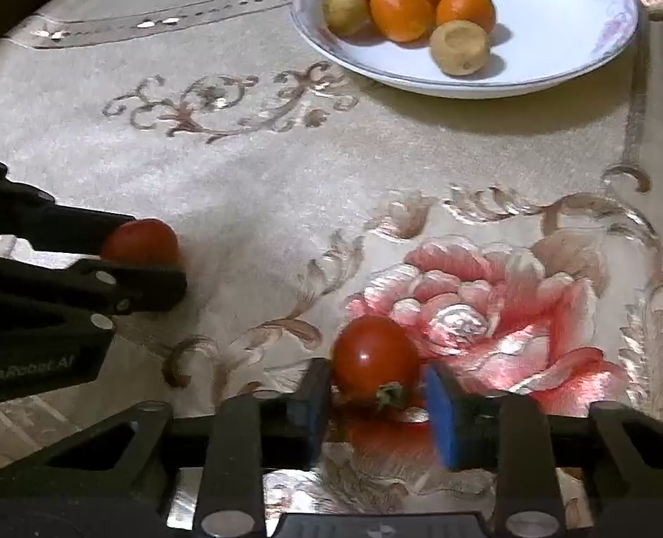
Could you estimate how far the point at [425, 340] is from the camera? 176 mm
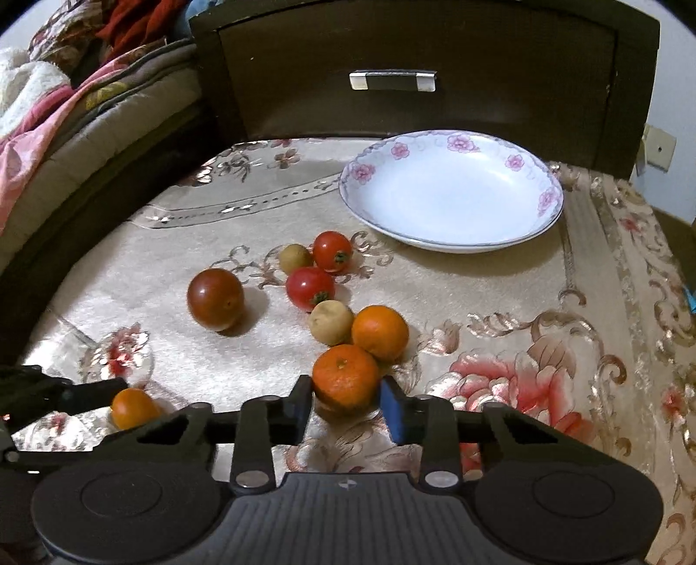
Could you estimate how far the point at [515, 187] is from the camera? 243 mm
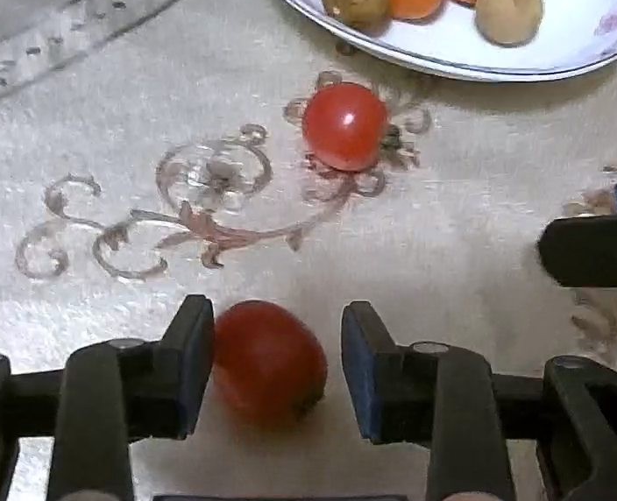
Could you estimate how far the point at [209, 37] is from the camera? 243 mm
